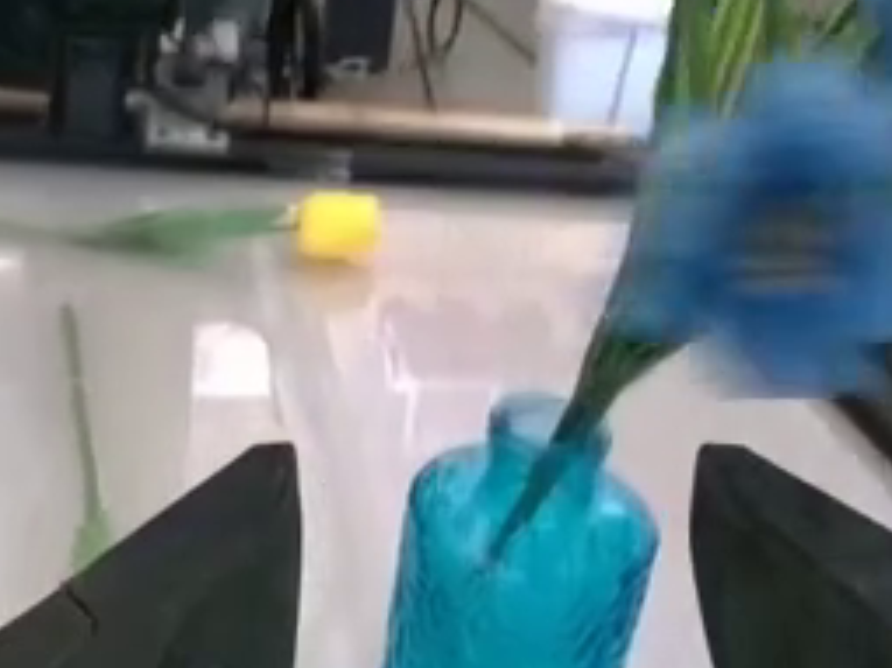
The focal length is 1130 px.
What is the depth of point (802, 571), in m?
0.08
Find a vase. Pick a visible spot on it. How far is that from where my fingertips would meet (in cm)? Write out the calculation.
Where the fingertips would meet: pixel (508, 506), depth ≈ 10.9 cm
Vase: pixel (512, 624), depth ≈ 26.8 cm
Ahead = object depth - fingertip depth = 26.8 - 10.9 = 15.9 cm
Right of the fingertips ≈ 1.6 cm
Down from the fingertips ≈ 5.5 cm
Straight-line distance = sqrt(ahead^2 + right^2 + down^2) = sqrt(15.9^2 + 1.6^2 + 5.5^2) = 16.9 cm
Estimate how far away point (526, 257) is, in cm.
65.1
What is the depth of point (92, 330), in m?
0.51
